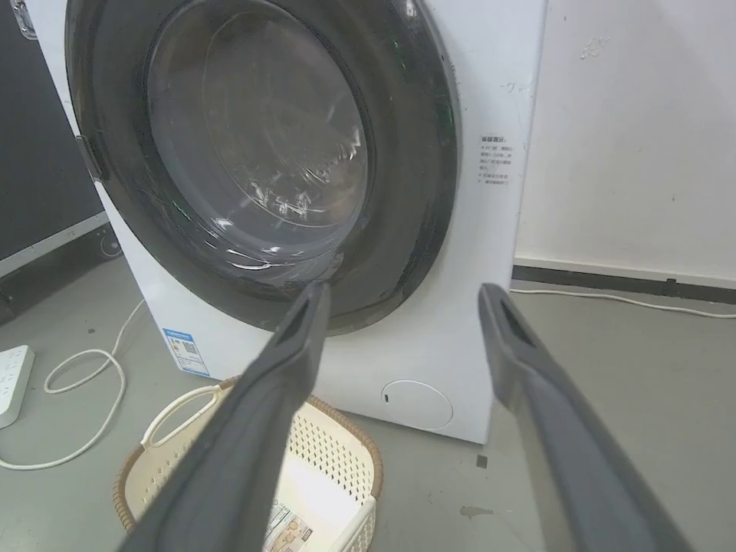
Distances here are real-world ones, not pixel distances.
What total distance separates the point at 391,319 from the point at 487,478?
30.4cm

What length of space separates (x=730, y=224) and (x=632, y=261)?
207mm

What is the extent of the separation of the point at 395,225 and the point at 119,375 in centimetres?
77.9

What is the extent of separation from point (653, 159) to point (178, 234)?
916mm

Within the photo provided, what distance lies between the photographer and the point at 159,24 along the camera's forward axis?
15.94 inches

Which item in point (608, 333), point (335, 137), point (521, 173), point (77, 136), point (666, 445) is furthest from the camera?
point (608, 333)

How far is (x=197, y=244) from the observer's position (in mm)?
537

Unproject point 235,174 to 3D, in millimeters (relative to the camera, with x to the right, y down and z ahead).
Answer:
(-184, -141, 531)

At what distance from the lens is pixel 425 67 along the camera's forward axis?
284mm

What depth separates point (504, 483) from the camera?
1.827 feet

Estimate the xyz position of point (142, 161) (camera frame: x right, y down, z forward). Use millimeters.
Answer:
(-296, -150, 502)

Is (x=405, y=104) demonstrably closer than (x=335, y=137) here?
Yes

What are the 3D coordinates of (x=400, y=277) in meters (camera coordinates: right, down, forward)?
(0.034, 0.002, 0.397)

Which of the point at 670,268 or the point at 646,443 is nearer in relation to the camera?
the point at 646,443

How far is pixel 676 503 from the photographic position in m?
0.496

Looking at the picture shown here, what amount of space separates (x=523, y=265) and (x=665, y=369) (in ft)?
1.284

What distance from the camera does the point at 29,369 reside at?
0.874 metres

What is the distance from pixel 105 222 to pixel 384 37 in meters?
1.271

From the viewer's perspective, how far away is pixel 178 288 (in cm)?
63.8

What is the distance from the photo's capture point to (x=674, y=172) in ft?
2.432

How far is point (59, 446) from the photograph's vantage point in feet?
2.260

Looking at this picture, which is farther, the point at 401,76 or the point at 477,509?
the point at 477,509

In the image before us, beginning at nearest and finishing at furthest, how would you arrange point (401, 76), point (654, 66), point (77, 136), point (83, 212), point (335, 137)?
point (401, 76) → point (335, 137) → point (77, 136) → point (654, 66) → point (83, 212)
